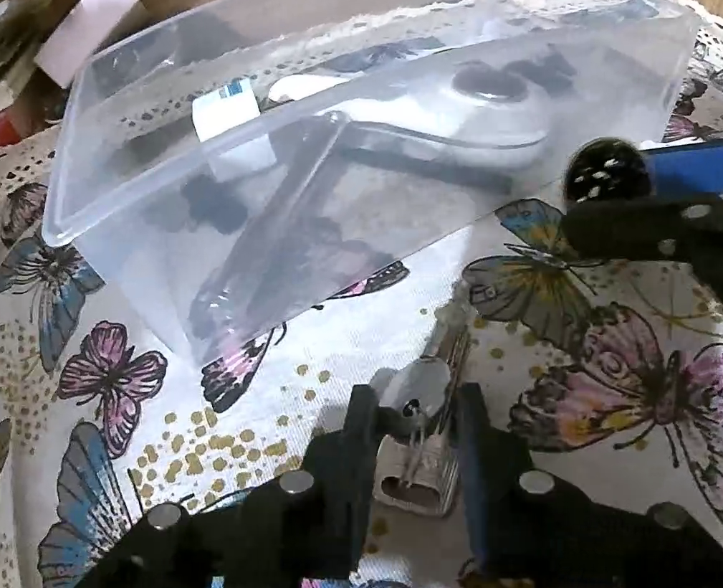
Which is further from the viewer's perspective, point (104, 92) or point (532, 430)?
point (104, 92)

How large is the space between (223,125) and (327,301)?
0.299 ft

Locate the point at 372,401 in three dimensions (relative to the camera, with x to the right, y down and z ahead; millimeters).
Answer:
(2, 28, 113)

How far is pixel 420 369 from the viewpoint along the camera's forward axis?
0.128 m

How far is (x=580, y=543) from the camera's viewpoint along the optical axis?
0.058 m

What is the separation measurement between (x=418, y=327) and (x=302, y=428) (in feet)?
0.160

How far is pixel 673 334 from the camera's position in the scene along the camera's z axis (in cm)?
12.4

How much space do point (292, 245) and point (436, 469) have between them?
0.074 meters

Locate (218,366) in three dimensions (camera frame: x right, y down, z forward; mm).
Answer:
(-48, 24, 141)

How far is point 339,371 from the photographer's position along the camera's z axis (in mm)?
135

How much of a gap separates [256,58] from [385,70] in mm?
205

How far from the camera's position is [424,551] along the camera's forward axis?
0.100m

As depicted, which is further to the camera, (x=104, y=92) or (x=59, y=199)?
(x=104, y=92)

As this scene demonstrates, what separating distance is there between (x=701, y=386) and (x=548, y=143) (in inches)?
4.16

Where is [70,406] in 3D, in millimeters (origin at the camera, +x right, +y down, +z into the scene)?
(-113, 43, 138)

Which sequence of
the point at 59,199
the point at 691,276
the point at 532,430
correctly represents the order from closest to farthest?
1. the point at 59,199
2. the point at 532,430
3. the point at 691,276

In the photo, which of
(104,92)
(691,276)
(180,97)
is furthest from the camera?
(180,97)

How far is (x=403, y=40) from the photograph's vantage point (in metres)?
0.274

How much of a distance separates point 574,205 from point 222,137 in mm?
104

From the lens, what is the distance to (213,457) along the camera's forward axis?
123mm

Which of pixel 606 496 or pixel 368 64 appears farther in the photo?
pixel 368 64

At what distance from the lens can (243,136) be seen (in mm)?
90

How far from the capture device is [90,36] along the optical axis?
0.646ft
